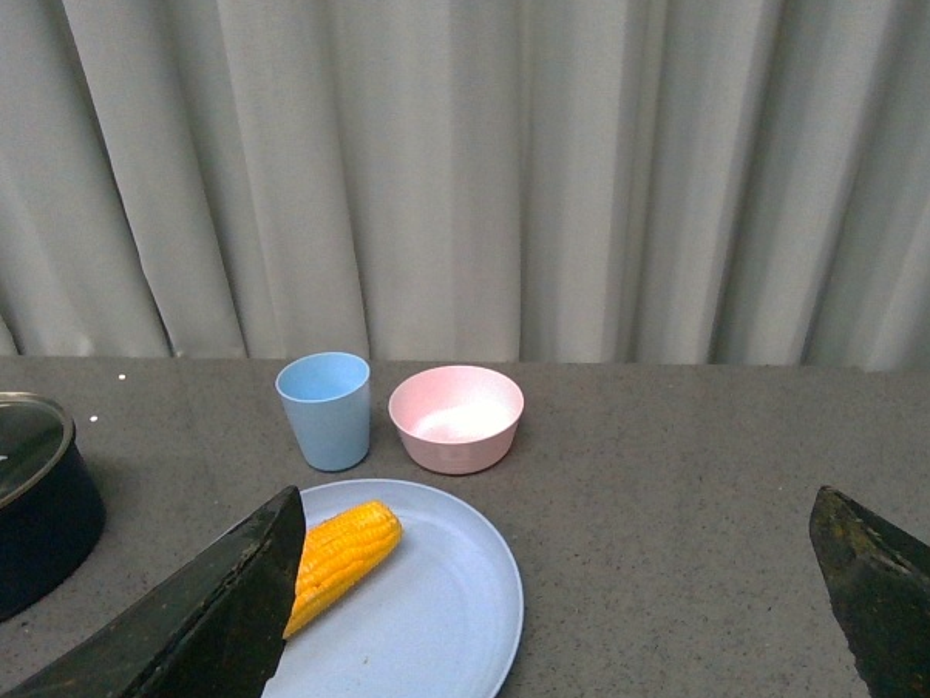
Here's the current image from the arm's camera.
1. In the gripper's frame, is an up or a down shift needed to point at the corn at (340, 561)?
down
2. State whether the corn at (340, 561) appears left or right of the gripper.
left
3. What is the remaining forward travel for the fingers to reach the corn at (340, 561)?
20.3 cm
